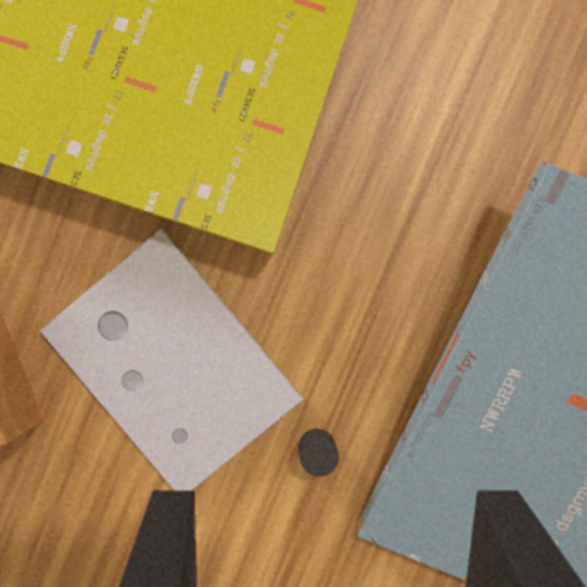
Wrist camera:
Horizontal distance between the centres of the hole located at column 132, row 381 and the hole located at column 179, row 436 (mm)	31
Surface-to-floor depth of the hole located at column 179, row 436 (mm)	3
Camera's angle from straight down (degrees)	2
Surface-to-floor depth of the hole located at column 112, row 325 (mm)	6
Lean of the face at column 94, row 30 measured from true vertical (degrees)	77
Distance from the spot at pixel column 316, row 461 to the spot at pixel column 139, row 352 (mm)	88
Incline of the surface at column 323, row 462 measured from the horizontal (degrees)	0
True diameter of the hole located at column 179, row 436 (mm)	7
